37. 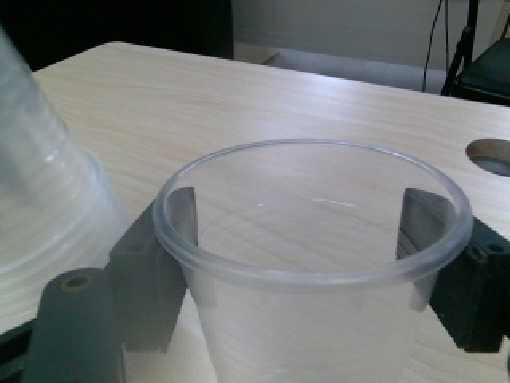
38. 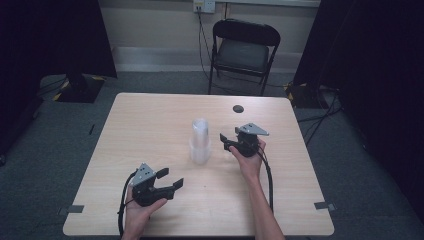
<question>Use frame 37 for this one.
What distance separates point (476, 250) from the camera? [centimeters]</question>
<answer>around 7.2 cm</answer>
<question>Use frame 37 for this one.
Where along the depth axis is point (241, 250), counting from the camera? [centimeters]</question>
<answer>around 13.6 cm</answer>
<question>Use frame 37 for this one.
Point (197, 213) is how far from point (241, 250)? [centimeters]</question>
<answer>around 3.3 cm</answer>
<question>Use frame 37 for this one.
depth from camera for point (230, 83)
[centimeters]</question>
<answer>around 39.6 cm</answer>
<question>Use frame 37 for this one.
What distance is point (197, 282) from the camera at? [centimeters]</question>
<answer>around 7.3 cm</answer>
